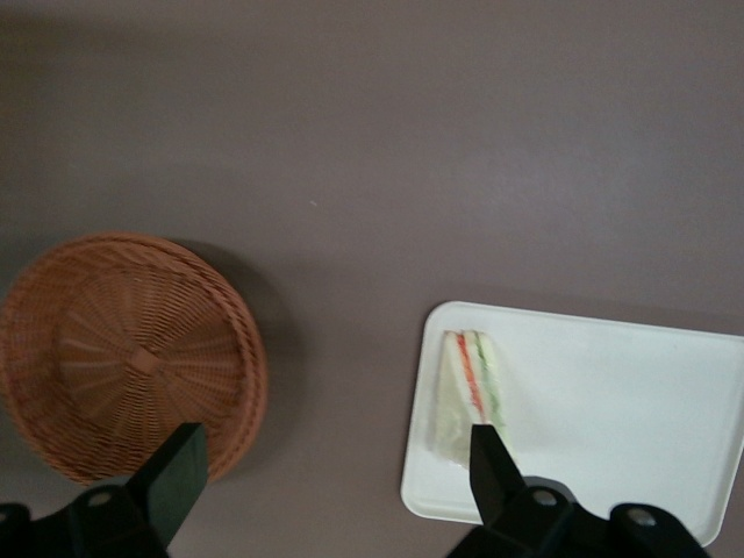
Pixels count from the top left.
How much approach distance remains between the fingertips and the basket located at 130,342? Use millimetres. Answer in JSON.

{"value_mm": 334}

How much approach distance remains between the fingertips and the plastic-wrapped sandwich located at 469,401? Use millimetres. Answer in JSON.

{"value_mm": 332}

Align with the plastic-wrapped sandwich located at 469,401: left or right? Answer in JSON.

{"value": "right"}

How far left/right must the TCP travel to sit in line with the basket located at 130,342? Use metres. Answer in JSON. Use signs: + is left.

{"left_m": 0.26}

